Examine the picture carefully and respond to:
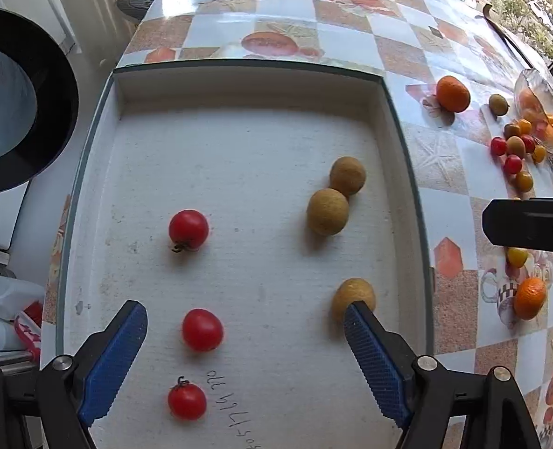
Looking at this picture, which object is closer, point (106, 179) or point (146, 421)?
point (146, 421)

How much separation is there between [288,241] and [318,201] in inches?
1.25

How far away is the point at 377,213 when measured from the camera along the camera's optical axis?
194 millimetres

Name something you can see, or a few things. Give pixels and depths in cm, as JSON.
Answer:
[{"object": "shallow white tray", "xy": [242, 93], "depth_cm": 20.9}]

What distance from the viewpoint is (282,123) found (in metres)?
0.205

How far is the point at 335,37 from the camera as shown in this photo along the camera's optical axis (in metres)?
0.252

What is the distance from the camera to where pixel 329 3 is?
0.906ft

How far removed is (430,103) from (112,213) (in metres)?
0.296

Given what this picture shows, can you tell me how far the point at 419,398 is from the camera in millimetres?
60

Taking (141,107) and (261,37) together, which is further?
(261,37)

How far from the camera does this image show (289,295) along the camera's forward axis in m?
0.168

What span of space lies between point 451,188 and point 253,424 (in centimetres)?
23.2

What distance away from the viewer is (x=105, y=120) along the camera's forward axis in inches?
6.58

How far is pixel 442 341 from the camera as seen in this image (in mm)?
175

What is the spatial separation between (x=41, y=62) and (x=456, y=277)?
0.597 meters

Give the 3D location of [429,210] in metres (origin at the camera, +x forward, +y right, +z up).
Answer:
(0.204, 0.120, 0.011)

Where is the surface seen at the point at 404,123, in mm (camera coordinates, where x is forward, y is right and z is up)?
(226, 115, 88)

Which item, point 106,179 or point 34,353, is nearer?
point 106,179
